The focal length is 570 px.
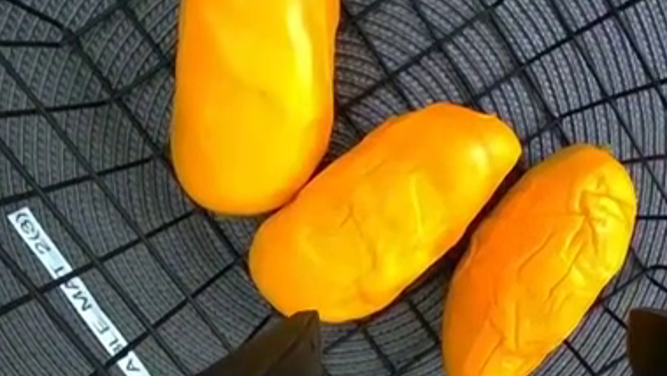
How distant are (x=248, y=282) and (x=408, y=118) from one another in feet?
0.36

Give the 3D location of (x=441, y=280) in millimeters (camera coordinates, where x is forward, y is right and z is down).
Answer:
(263, 51, 44)

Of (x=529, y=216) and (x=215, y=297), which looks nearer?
(x=529, y=216)

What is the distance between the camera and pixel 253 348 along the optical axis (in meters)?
0.09

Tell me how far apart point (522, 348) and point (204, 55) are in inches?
6.20

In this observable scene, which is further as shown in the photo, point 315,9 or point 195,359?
point 195,359

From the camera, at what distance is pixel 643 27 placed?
247mm

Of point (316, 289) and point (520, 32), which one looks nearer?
point (316, 289)

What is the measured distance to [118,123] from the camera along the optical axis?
0.27 meters

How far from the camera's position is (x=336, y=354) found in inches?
10.59

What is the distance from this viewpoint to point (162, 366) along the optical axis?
0.894ft

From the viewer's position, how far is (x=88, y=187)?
0.876 ft

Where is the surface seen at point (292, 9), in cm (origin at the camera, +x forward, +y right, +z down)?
(20.7, -1.3, -6.1)

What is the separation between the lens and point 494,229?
21.8 centimetres

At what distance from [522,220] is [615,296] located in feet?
0.29

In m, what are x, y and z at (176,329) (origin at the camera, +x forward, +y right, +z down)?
(0.271, -0.071, 0.066)

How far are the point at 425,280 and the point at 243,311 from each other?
8.6 centimetres

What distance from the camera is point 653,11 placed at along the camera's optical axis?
9.70 inches

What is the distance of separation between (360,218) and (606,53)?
14.1 centimetres

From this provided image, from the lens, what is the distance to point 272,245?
22.4 centimetres

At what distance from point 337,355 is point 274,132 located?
0.381 feet
